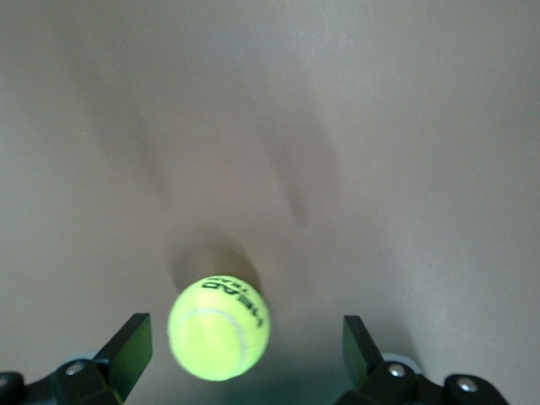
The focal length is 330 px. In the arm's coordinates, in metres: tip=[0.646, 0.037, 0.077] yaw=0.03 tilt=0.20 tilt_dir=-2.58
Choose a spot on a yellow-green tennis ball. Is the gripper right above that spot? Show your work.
Yellow-green tennis ball: at (218, 331)
Spot straight below the gripper: (274, 262)
Gap right in the picture: about -0.023 m
Gap up in the picture: about -0.016 m
Picture right, in the arm's axes = (cos(yaw), sin(yaw)) = (cos(0.03), sin(0.03)) = (1.000, 0.030)
Picture up, in the arm's axes = (-sin(yaw), cos(yaw)) = (-0.030, 1.000)
Move = gap right * picture right + gap up * picture up = -0.023 * (1.000, 0.030) + (-0.016) * (-0.030, 1.000) = (-0.023, -0.017) m
Target = tip + move = (0.646, 0.037) + (-0.023, -0.017) = (0.623, 0.020) m
Length of the move = sqrt((-0.023)^2 + (-0.017)^2) = 0.029 m
Lined up (within 0.02 m)? 0.029 >= 0.02, so no
